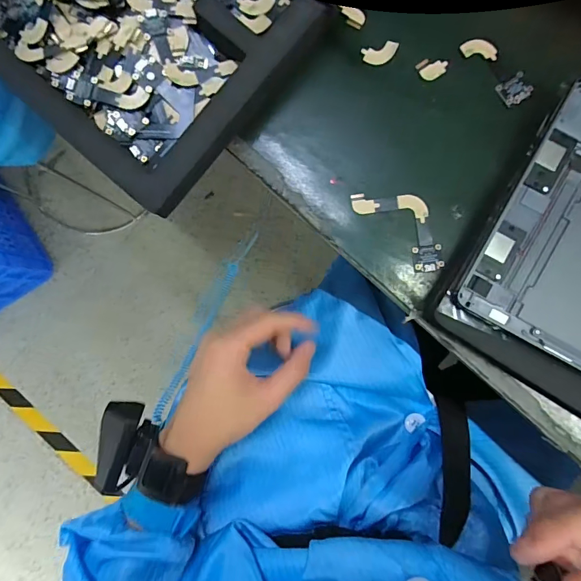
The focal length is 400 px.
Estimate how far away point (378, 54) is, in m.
0.29
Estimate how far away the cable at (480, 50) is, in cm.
28.6
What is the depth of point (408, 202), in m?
0.29
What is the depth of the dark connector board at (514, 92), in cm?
28.6
